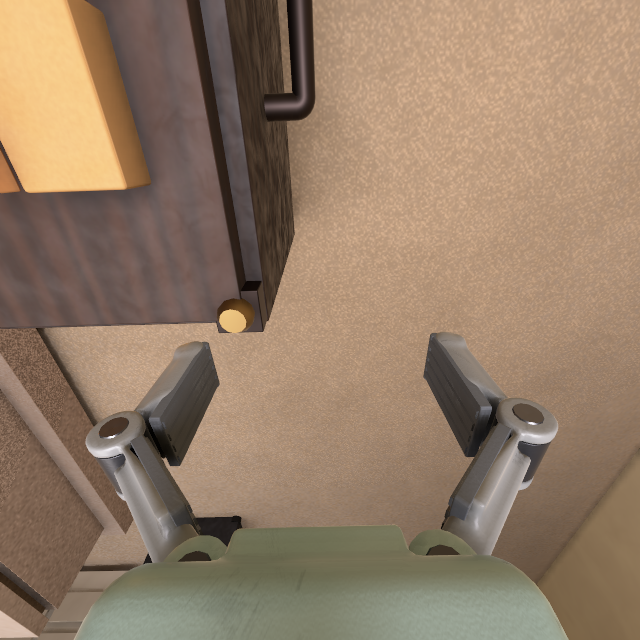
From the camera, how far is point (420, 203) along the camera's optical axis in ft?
3.539

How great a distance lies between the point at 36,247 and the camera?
0.359 metres

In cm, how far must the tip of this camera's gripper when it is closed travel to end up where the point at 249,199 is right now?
30.3

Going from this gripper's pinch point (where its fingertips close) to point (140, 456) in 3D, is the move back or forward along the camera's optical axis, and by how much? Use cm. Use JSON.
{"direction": "back", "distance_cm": 5.5}

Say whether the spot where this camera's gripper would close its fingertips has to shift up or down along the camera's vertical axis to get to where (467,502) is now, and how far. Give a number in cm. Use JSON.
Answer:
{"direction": "down", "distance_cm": 2.4}

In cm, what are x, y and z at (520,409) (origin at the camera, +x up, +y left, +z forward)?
(-2.6, -5.9, 8.7)

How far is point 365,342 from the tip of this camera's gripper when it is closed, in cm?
126.3

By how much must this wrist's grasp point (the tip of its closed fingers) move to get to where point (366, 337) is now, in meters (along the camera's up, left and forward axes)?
(-0.063, -0.215, 1.228)

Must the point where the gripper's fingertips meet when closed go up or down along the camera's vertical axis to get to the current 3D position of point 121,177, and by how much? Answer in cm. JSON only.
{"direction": "up", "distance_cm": 15.2}

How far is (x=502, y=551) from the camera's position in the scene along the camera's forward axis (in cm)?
237.0

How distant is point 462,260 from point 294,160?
29.49 inches

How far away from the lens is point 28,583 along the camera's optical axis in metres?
1.309

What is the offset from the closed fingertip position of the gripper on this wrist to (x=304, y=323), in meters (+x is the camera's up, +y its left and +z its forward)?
(0.002, 0.070, 1.190)

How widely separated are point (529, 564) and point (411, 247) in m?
3.038

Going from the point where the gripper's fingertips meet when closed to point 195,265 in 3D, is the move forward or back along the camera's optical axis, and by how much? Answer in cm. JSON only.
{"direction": "forward", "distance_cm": 23.6}

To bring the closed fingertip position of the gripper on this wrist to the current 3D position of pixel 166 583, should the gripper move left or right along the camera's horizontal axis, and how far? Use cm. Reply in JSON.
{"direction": "left", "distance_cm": 2.3}

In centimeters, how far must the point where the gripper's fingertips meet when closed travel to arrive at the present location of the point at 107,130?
29.2

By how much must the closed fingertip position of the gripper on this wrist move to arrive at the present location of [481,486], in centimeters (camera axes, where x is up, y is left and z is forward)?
(-2.2, -3.8, -6.6)

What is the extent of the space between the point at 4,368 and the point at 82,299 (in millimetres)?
1231

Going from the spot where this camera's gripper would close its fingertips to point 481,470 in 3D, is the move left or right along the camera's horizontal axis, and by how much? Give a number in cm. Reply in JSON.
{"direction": "right", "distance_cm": 4.0}
